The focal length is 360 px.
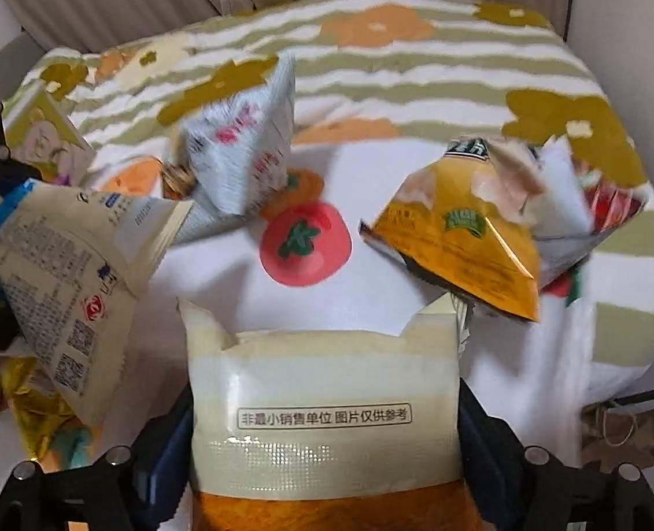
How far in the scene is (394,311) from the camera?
0.18 meters

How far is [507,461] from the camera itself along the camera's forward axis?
0.06 meters

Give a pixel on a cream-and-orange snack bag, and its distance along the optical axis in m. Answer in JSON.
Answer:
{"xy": [324, 416], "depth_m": 0.075}

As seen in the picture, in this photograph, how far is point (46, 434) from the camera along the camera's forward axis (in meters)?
0.16

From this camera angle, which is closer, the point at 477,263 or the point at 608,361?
the point at 477,263

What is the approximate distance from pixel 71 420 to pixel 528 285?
0.27m

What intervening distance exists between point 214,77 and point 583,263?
2.707 ft

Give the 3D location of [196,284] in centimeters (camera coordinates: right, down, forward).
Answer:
(-8.2, 1.1, 21.5)

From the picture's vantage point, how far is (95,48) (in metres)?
1.10

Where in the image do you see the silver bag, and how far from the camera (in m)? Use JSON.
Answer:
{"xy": [241, 156], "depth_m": 0.167}

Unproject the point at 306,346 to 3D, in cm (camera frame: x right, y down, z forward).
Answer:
(-0.5, 2.0, 8.4)

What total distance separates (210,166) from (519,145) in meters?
0.14

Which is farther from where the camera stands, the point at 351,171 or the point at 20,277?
the point at 351,171

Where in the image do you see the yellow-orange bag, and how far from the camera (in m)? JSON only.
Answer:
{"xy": [462, 242], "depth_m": 0.125}

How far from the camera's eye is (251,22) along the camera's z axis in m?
0.87

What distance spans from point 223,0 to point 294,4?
0.32m

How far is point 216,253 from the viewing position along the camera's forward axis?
0.735 ft

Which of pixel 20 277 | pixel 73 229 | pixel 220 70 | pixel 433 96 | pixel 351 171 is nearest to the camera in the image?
pixel 20 277

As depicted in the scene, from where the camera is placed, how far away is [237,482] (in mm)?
69

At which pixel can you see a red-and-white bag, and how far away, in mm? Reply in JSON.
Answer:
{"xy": [588, 203], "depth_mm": 120}

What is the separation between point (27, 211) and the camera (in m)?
0.10
